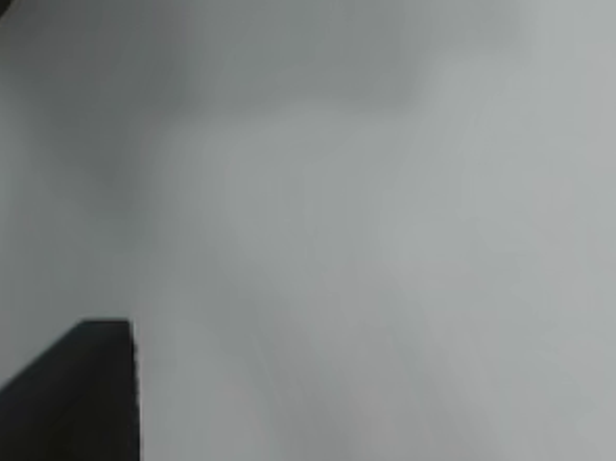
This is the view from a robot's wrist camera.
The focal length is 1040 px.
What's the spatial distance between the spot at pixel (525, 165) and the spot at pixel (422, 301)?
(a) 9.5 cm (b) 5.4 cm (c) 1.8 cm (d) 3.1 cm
(b) 5.4 cm
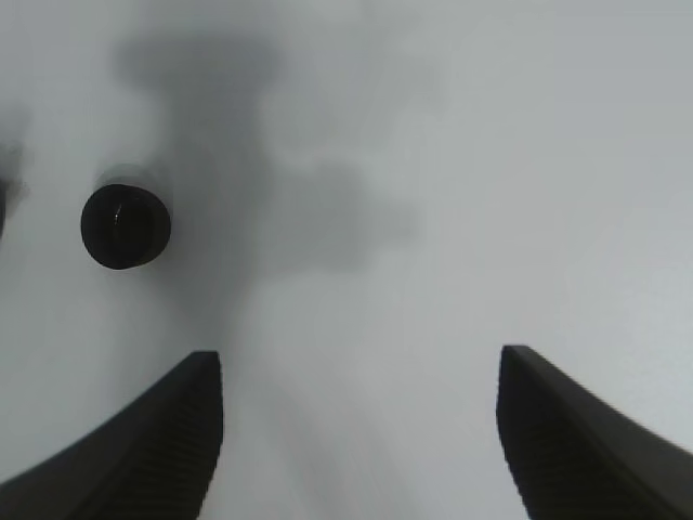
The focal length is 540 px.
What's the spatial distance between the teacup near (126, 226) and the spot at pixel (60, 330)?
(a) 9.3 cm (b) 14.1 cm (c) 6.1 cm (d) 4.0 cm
(a) 9.3 cm
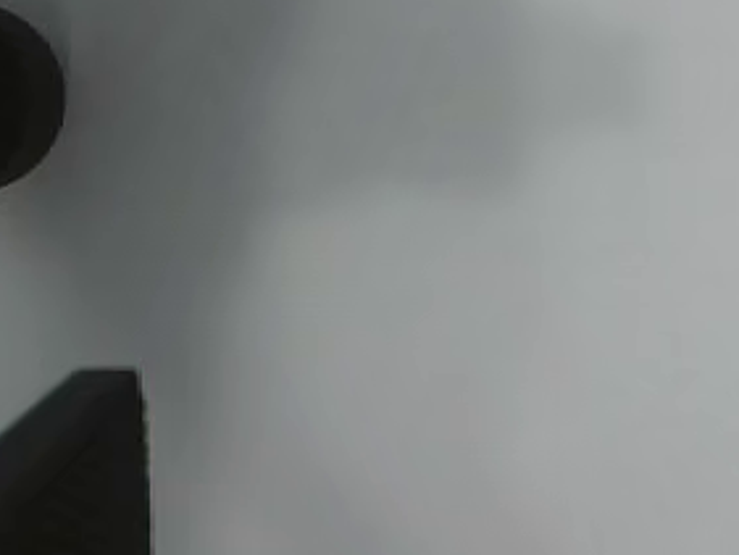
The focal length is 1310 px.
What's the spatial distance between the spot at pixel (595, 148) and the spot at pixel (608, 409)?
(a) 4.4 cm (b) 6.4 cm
(b) 6.4 cm
